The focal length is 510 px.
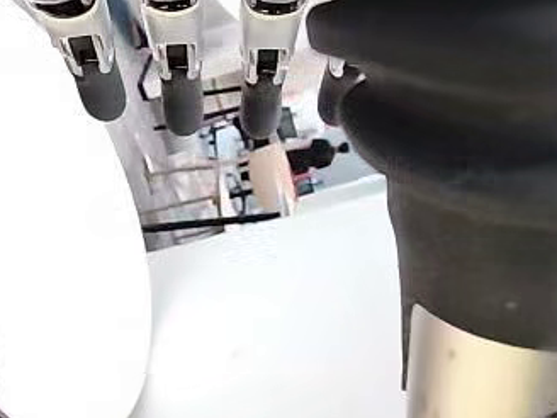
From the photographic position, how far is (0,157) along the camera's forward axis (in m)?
0.64

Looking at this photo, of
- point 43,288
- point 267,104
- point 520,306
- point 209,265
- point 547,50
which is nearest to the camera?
point 547,50

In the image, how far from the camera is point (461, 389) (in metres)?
0.08

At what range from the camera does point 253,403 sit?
2.446 feet

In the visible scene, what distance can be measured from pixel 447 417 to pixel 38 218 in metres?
0.70

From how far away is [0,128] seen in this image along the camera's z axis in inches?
25.86

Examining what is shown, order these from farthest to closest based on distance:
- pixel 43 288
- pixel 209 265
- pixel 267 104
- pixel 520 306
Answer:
pixel 209 265 > pixel 43 288 > pixel 267 104 > pixel 520 306

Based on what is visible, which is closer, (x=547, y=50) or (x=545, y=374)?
(x=547, y=50)

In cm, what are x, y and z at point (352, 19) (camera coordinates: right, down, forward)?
(0.9, -2.3, 6.7)

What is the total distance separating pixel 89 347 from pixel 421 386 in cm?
70.7

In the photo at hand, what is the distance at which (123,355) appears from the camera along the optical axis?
793mm

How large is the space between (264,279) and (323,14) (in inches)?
39.29

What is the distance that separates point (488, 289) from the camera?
0.07m

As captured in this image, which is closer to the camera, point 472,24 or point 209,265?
point 472,24

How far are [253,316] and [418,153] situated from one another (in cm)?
90.1

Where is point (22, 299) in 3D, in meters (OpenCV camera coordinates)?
(-0.309, 0.110, 0.587)

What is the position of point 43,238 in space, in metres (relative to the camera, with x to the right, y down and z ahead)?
(-0.324, 0.041, 0.679)

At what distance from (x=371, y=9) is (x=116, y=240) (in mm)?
911

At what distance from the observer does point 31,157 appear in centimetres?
71.3

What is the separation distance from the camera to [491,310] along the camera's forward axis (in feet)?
0.24

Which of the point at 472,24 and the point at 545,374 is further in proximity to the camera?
the point at 545,374

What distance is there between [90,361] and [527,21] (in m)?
0.75

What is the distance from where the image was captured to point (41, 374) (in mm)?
575
